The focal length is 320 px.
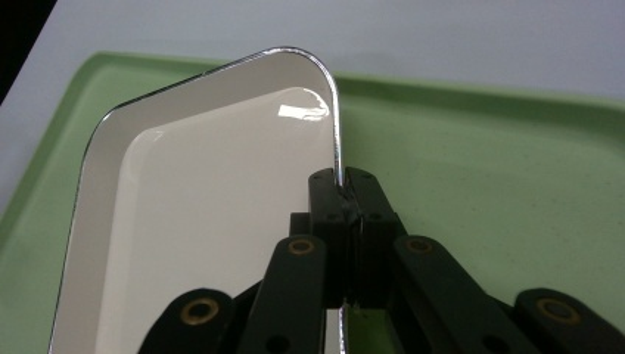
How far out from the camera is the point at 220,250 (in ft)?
0.457

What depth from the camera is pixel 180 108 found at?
6.82 inches

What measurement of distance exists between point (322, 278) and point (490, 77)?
0.320 feet

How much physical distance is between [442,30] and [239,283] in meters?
0.129

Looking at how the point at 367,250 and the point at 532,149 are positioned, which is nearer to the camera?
the point at 367,250

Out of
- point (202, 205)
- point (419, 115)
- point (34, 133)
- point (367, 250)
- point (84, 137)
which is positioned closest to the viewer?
point (367, 250)

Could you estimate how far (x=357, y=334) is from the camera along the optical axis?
9.0cm

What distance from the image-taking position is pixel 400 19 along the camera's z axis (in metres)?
0.138

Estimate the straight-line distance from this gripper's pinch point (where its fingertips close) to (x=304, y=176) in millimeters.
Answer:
18

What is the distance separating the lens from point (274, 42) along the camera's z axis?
175mm

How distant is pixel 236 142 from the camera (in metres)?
0.158

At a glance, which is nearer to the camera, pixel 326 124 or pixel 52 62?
pixel 326 124

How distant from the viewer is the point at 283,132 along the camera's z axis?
14.0 cm

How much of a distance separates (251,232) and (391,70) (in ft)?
0.292

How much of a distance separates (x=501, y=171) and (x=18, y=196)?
34.6 cm

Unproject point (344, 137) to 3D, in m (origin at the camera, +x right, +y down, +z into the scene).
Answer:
(0.013, -0.016, 0.130)

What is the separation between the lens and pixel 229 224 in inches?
5.56

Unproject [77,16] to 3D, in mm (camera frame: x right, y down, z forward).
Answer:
(-251, -171, 340)

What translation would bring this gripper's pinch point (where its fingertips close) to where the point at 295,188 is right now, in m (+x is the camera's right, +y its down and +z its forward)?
(-0.015, -0.002, 0.012)

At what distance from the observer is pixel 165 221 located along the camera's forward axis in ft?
0.545

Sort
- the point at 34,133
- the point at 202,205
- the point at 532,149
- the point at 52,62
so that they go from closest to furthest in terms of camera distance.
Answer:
the point at 532,149 < the point at 202,205 < the point at 34,133 < the point at 52,62

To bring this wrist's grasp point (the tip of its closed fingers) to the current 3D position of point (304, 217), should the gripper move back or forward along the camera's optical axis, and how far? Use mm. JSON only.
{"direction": "back", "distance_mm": 26}

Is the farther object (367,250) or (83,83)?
(83,83)

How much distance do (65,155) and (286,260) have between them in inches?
10.96

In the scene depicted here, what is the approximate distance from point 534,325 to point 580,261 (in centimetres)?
4.7

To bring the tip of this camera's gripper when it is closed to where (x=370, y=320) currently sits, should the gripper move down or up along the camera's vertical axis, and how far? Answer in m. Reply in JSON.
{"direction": "down", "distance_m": 0.034}

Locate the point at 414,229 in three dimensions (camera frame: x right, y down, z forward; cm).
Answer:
(3.5, 1.8, 10.8)
